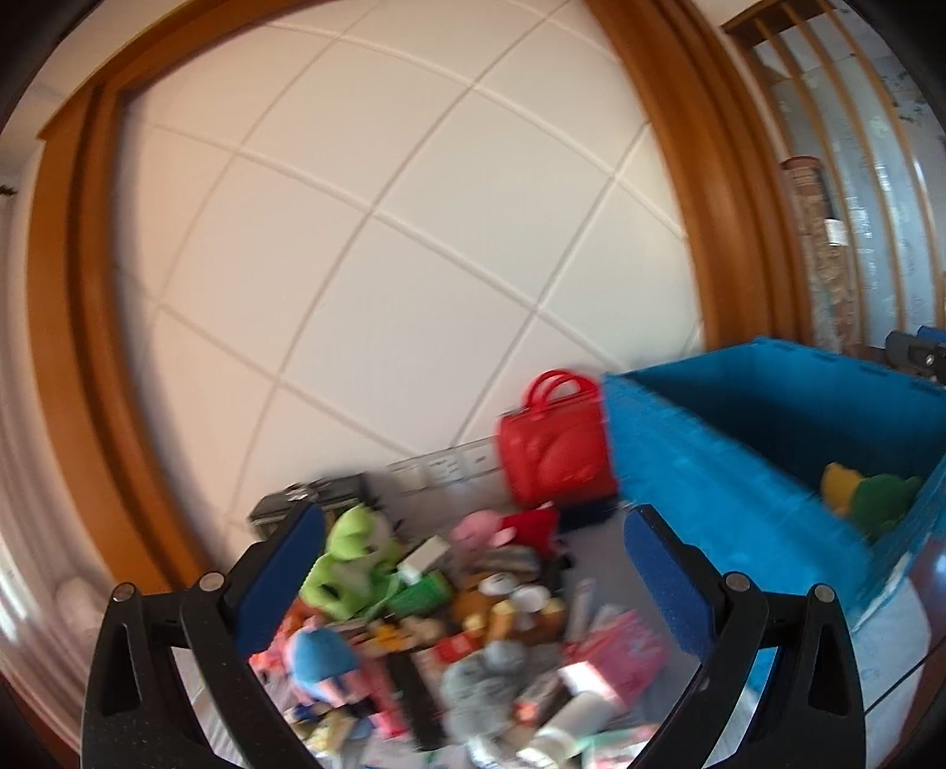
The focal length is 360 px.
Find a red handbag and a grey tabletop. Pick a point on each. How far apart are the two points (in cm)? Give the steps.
Red handbag: pixel (554, 443), depth: about 67.9 cm
Grey tabletop: pixel (592, 532), depth: about 65.3 cm
Gap across the image: about 19.2 cm
Depth gap = 67.9 - 65.3 = 2.6 cm
Total distance = sqrt(gap across the image^2 + depth gap^2) = sqrt(19.2^2 + 2.6^2) = 19.4 cm
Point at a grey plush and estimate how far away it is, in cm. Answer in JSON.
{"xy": [485, 679], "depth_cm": 30.7}
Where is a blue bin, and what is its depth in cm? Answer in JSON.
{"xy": [739, 449], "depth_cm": 25.8}
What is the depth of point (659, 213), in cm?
76.3
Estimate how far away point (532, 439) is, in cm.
68.1
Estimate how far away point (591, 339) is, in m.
0.81
